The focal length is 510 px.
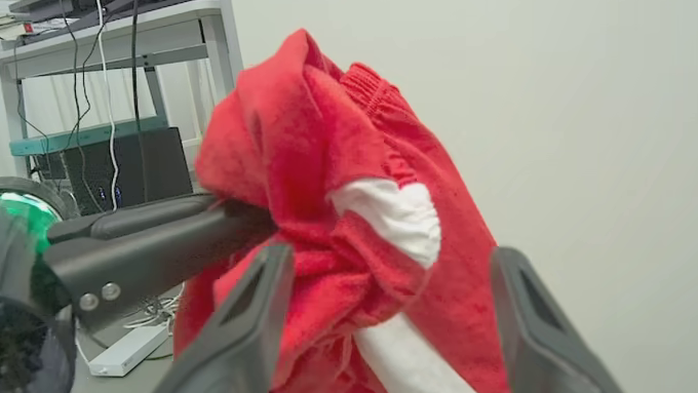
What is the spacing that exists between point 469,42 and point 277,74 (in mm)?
576

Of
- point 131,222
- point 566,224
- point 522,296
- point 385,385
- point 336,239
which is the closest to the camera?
point 522,296

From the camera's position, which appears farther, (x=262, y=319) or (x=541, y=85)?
(x=541, y=85)

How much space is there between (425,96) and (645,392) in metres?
0.528

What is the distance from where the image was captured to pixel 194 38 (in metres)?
1.142

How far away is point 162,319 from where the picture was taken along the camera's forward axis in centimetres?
140.9

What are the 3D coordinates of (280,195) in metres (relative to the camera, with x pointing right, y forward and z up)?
(-0.019, 0.143, 0.000)

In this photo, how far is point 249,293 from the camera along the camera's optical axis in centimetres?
9.6

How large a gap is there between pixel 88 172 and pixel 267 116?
184.7 cm

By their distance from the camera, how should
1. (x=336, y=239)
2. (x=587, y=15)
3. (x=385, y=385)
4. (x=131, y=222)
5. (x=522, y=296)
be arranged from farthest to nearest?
(x=587, y=15), (x=131, y=222), (x=385, y=385), (x=336, y=239), (x=522, y=296)

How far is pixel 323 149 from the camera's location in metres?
0.140

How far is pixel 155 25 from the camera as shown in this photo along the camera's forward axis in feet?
3.664

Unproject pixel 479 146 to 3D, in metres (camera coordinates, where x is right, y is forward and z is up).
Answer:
(0.183, 0.700, 0.070)

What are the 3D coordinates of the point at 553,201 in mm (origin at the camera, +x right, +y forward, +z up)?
(277, 664, -7)

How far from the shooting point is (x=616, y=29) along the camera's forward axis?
0.572 metres

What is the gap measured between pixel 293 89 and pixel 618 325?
0.681 m

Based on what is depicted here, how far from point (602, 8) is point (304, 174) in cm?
57.4

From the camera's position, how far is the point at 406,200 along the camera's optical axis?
129 millimetres

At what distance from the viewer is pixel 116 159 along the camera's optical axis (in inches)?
71.11

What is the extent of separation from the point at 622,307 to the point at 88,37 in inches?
48.13

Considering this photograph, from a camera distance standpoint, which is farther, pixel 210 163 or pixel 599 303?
pixel 599 303

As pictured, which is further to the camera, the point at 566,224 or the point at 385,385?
the point at 566,224

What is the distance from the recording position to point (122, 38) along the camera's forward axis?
1171 mm
